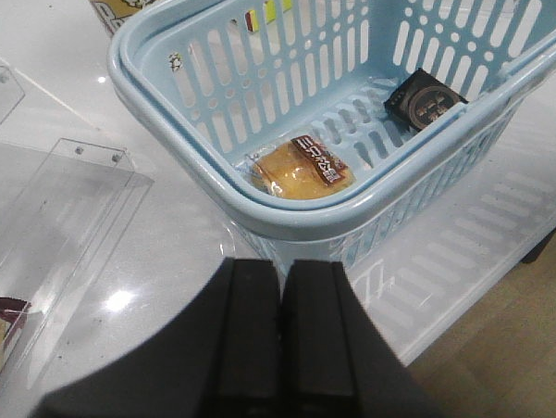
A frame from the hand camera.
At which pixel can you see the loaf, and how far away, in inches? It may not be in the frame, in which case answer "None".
302,169, 16 inches
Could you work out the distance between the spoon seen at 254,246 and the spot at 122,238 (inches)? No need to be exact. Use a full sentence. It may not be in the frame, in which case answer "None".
None
